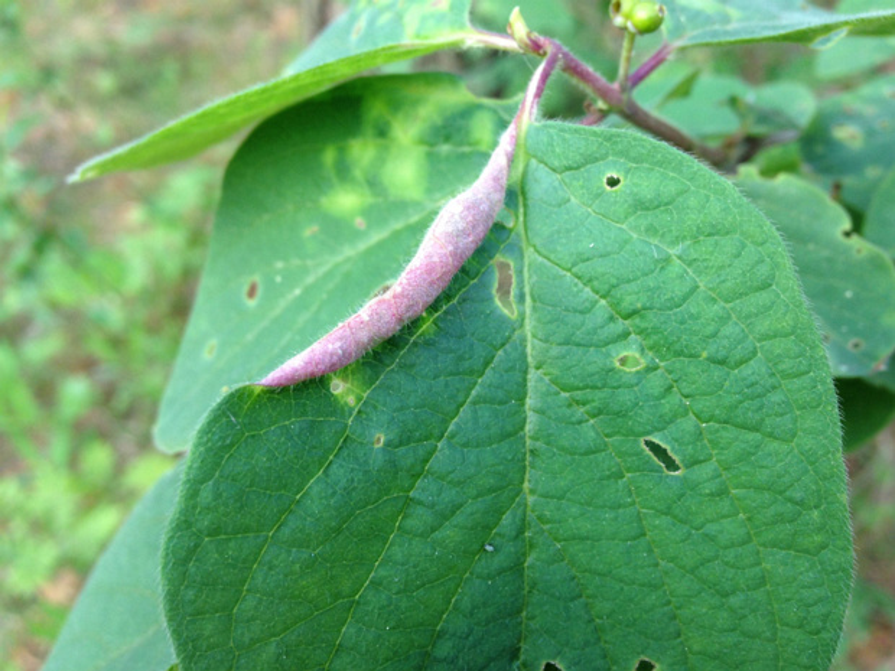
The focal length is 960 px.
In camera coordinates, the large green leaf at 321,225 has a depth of three inches.
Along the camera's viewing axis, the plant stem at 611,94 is three inches out.
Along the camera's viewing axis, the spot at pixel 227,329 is three inches out.
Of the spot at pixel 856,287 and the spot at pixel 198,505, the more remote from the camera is the spot at pixel 856,287.
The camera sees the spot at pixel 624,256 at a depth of two inches.
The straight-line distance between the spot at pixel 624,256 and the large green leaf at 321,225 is one inch.
